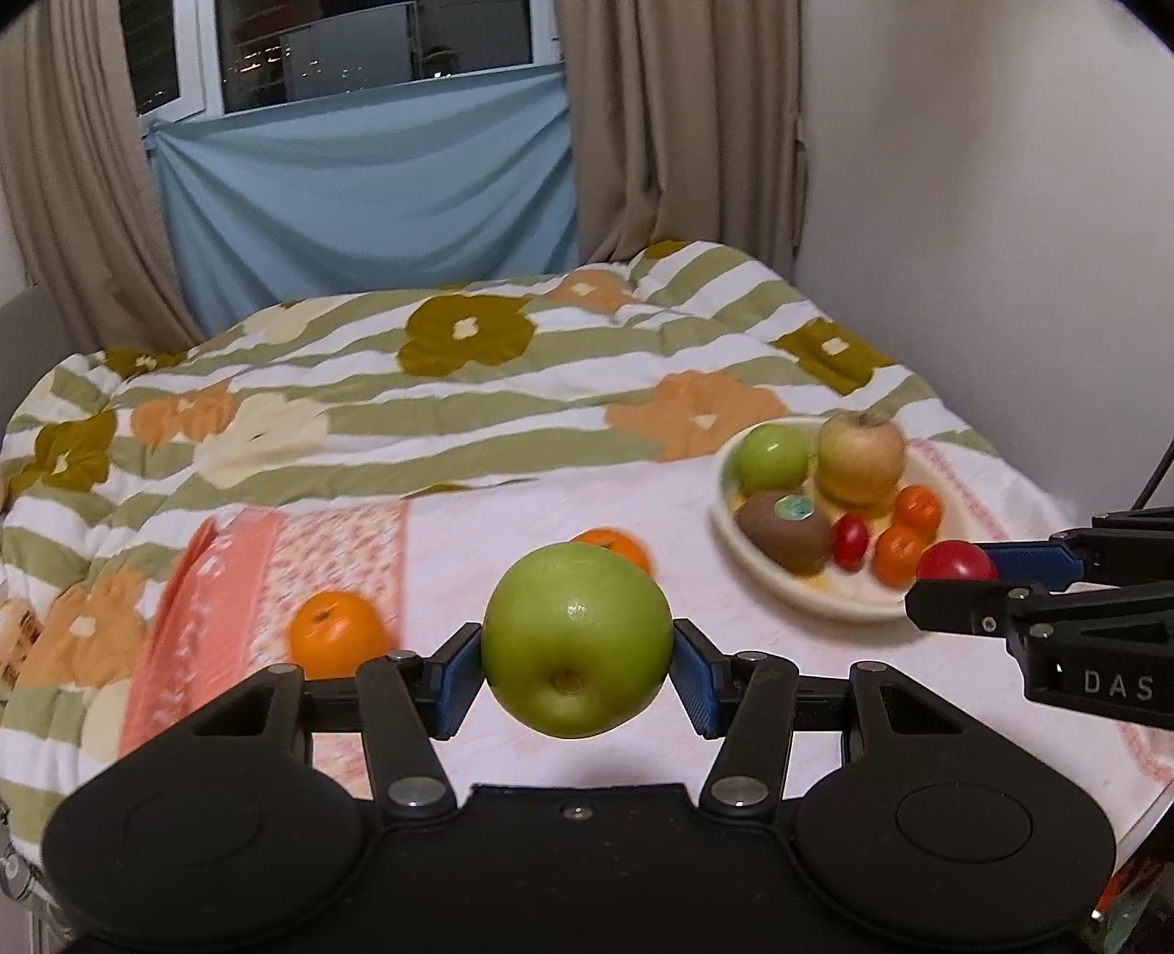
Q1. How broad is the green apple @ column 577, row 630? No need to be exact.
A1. I'd estimate 5 cm.

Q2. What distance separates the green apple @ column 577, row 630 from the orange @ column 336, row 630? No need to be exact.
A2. That's roughly 19 cm.

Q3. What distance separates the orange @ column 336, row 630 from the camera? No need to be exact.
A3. 27 cm.

